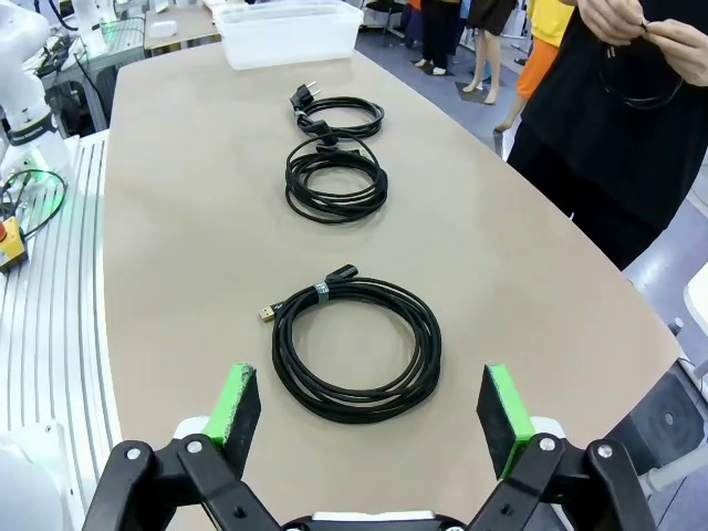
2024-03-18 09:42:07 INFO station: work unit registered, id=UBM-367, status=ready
**Question:** What distance separates the spot at (290,38) from the spot at pixel (183,393)?
**Answer:** 75.5 cm

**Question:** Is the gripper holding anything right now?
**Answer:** No, it's empty

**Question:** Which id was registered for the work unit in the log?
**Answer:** UBM-367

**Question:** Is the spot at pixel (237,447) or the spot at (290,38) the nearer one?
**Answer:** the spot at pixel (237,447)

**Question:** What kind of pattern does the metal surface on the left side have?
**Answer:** Parallel lengthwise grooves

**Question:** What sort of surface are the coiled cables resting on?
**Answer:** They are lying on a smooth beige tabletop.

